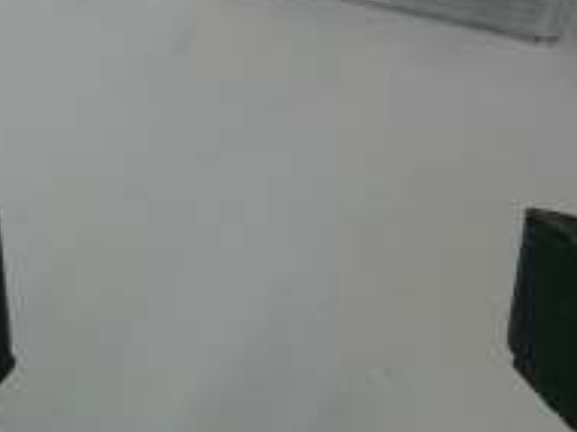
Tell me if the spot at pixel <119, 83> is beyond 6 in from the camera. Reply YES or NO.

YES

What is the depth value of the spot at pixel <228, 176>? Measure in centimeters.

Around 27.5 cm

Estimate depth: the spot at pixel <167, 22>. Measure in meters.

Around 0.362 m

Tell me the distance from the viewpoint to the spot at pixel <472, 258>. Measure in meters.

Around 0.249 m

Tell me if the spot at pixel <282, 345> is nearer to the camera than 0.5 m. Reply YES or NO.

YES

